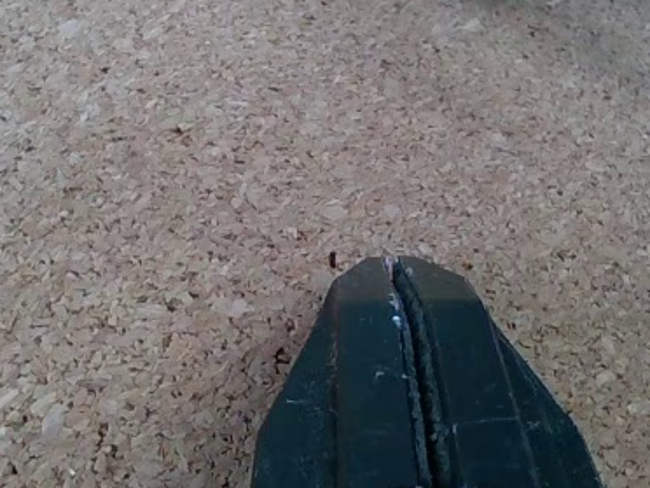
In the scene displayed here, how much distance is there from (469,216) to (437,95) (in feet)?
0.103

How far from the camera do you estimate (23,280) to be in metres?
0.103

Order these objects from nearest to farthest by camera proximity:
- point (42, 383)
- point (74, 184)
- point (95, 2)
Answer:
point (42, 383) → point (74, 184) → point (95, 2)

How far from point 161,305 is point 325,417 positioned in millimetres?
43

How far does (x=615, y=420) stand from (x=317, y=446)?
0.055 m

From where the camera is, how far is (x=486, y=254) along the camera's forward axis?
4.56 inches

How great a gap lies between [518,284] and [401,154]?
3.3 cm

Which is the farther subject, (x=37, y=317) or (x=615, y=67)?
(x=615, y=67)

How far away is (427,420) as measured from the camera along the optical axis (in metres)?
0.066

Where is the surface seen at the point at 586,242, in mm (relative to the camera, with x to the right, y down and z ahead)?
(45, 0, 120)

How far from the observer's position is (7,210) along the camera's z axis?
110mm

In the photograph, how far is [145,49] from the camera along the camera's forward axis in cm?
13.8

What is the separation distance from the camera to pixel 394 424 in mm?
65

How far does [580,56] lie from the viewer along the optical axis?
0.502 feet

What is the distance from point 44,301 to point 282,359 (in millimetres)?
36

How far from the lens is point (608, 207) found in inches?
4.94

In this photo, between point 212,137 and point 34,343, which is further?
point 212,137

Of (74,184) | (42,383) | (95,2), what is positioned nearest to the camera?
(42,383)

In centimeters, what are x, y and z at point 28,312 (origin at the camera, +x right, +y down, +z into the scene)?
(-4.3, 1.0, 10.0)

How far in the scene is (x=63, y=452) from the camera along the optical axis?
0.290ft

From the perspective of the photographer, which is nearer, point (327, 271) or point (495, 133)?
point (327, 271)

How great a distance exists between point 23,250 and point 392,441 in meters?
0.070

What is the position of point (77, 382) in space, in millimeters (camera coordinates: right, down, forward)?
(-34, 19, 94)
